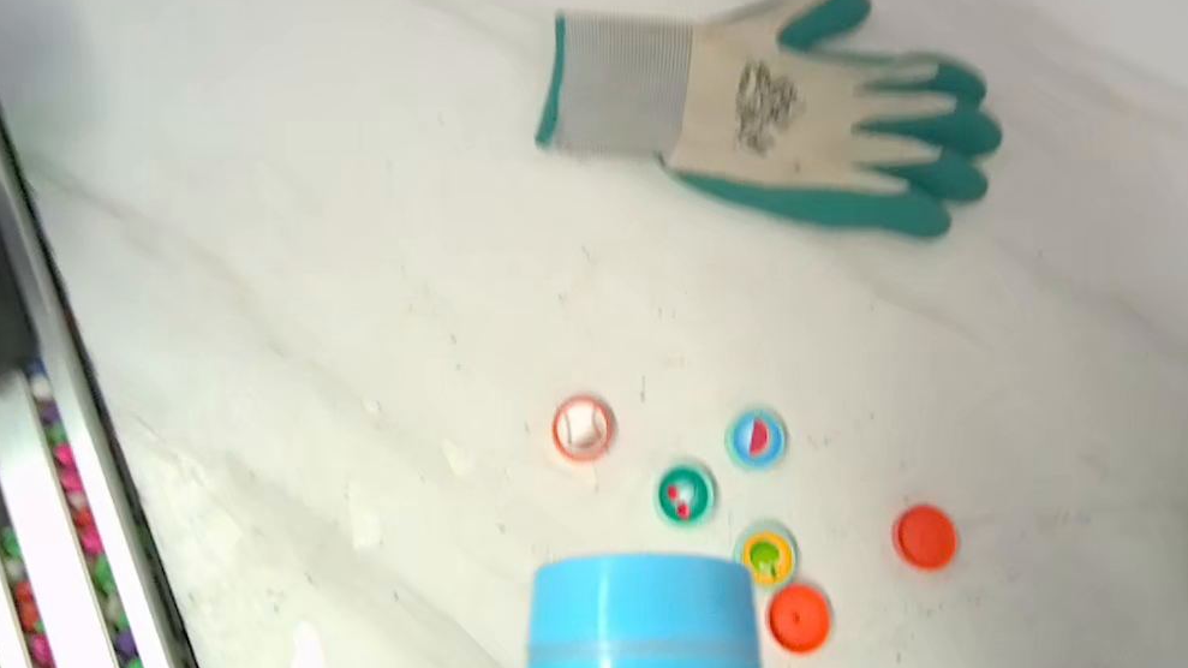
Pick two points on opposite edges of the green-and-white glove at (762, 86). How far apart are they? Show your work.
Real size ~ 22.6 cm
Edges: (557, 35), (997, 145)
Apparent size = sqrt((997 - 557)**2 + (145 - 35)**2) = 454 px
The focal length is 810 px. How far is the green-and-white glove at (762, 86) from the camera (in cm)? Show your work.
Distance from the camera = focal length * real size / apparent size = 810 * 22.6 / 454 = 40.3 cm
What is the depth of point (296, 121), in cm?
39.7
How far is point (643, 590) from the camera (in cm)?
8.4
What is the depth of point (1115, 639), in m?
0.356
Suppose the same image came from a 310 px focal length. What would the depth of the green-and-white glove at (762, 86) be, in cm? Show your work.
Distance from the camera = focal length * real size / apparent size = 310 * 22.6 / 454 = 15.4 cm
